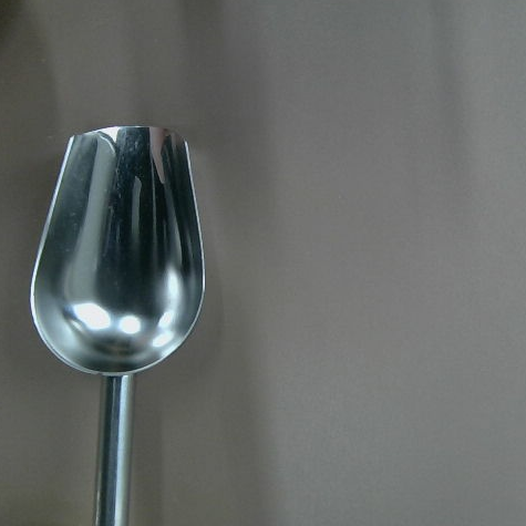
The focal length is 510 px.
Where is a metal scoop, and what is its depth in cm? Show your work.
Pixel: (119, 277)
Edge pixels: (31, 305), (184, 339)
Apparent size = √((184 - 31)² + (339 - 305)²) = 157 px
Real size ≈ 8.8 cm
Depth = focal length × real size / apparent size = 510 × 8.8 / 157 = 28.6 cm
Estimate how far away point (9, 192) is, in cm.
32.3
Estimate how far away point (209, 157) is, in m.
0.320
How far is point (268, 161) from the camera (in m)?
0.319
